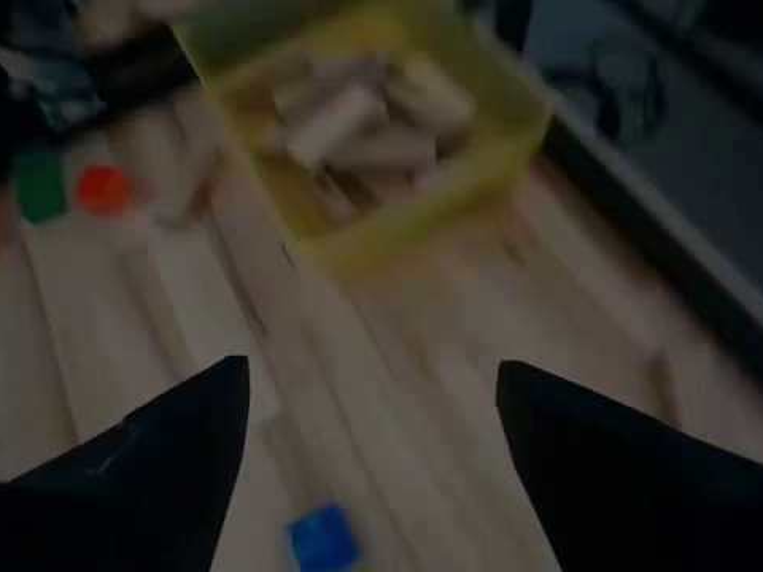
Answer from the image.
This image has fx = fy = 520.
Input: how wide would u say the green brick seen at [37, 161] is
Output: Probably around 1.5 inches.
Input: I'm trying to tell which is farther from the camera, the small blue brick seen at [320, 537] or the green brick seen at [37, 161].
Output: The green brick is the farther one.
